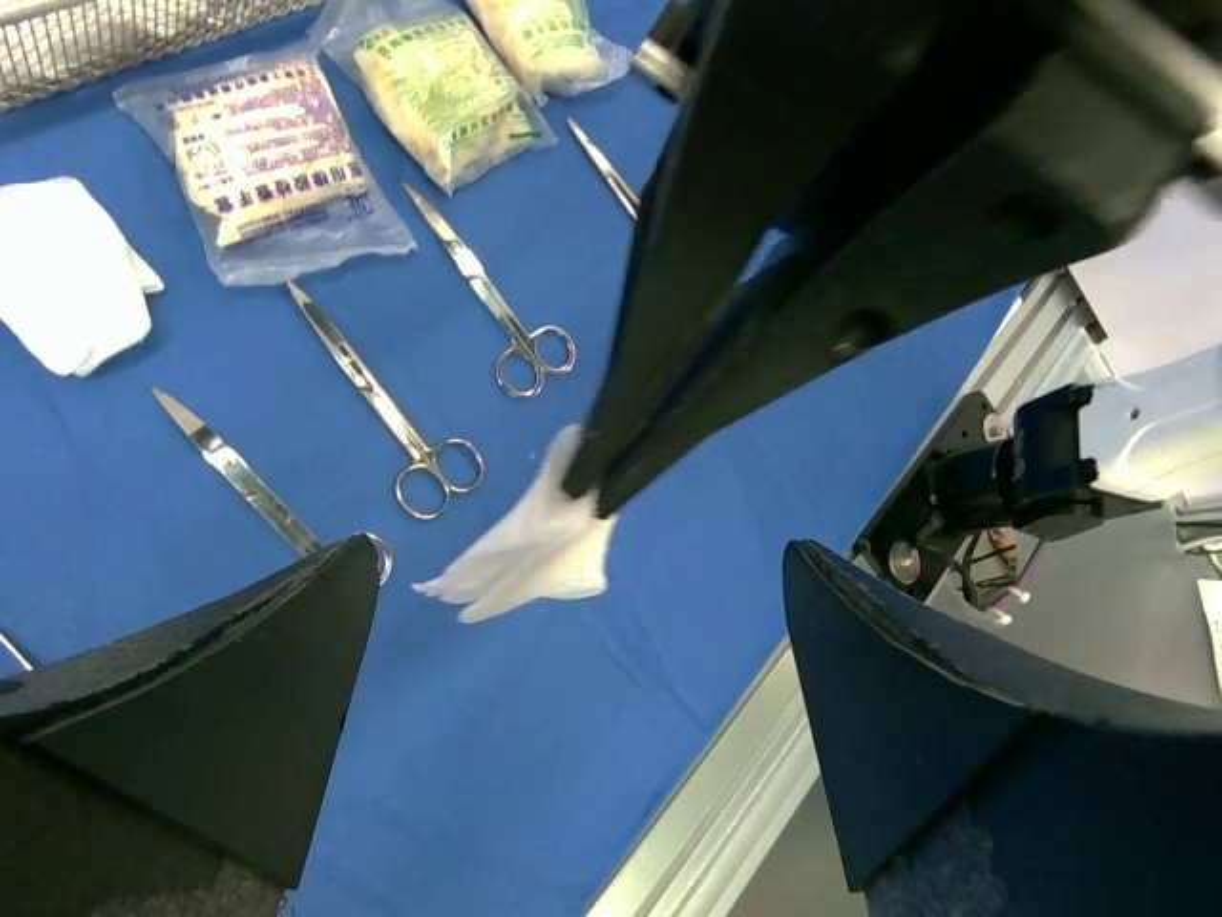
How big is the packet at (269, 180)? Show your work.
Real span ≈ 10.5 cm
Opposite edges: (209, 67), (316, 269)
Span in pixels = √((316 − 209)² + (269 − 67)²) = 229 px
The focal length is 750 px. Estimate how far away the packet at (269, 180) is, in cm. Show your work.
Depth = focal length × real span / span in pixels = 750 × 10.5 / 229 = 34.4 cm
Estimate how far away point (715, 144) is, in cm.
10.7
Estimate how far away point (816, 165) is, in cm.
10.3
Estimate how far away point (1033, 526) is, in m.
0.48
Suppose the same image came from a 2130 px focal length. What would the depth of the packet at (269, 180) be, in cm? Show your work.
Depth = focal length × real span / span in pixels = 2130 × 10.5 / 229 = 97.7 cm
